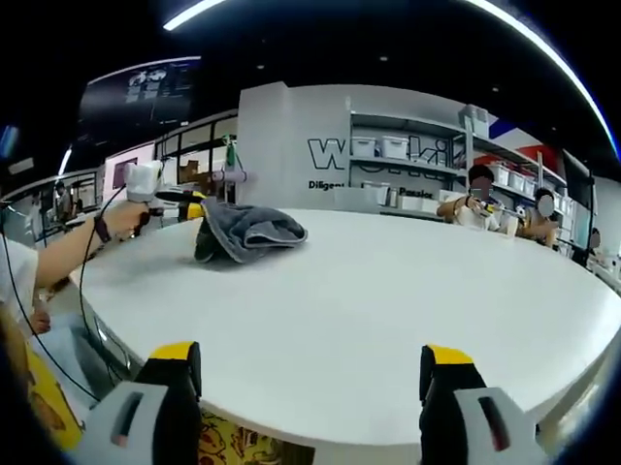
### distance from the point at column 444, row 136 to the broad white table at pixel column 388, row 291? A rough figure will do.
Around 116 in

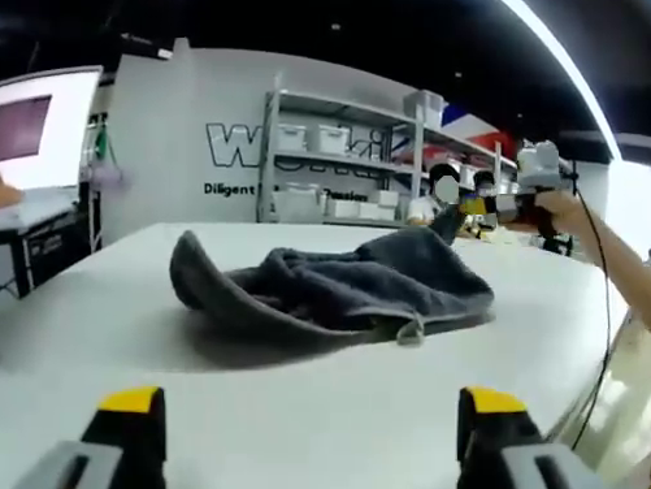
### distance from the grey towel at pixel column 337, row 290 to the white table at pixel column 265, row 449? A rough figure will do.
Around 7 in

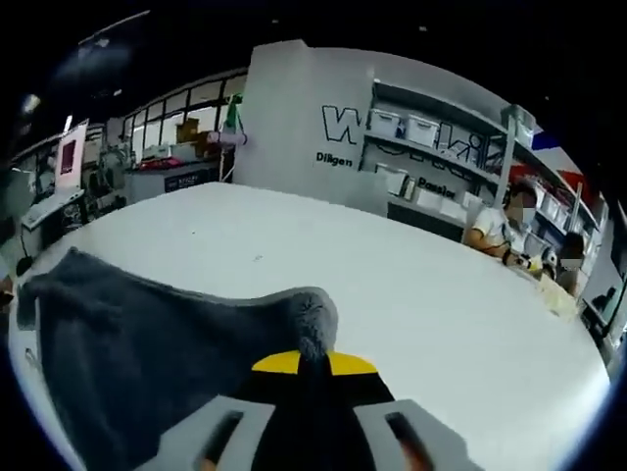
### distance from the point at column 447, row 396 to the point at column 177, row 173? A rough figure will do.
Around 102 in

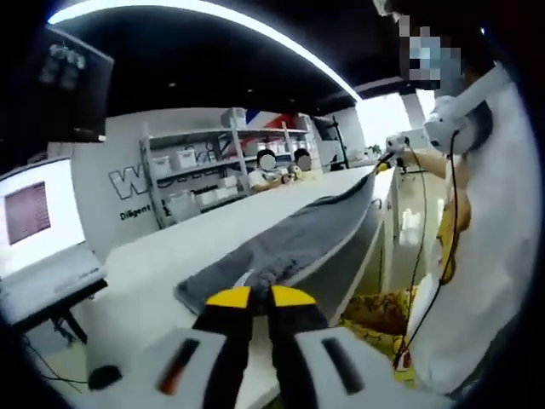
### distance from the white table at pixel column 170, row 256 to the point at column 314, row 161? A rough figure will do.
Around 209 in

